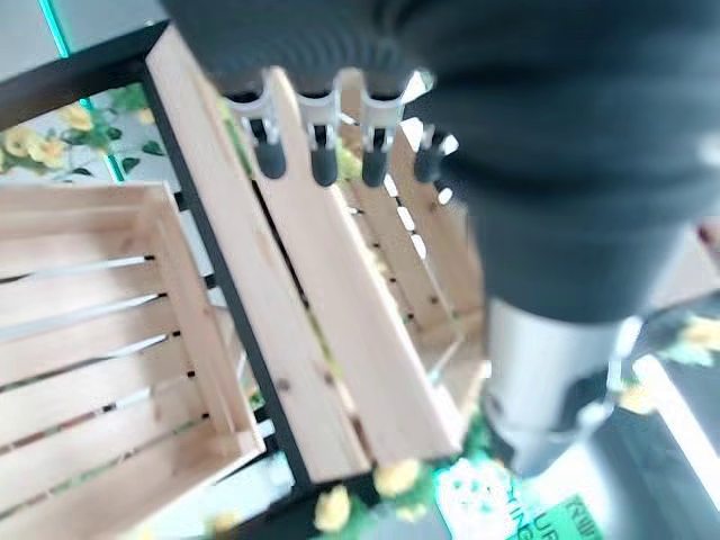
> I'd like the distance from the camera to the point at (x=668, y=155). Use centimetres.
Approx. 6.6 cm
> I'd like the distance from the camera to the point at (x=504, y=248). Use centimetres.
Approx. 9.5 cm
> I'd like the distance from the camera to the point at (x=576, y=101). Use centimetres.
Approx. 6.2 cm
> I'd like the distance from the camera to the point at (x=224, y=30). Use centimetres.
Approx. 9.0 cm
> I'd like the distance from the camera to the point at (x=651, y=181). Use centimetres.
Approx. 7.0 cm
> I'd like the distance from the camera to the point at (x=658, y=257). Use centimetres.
Approx. 8.5 cm
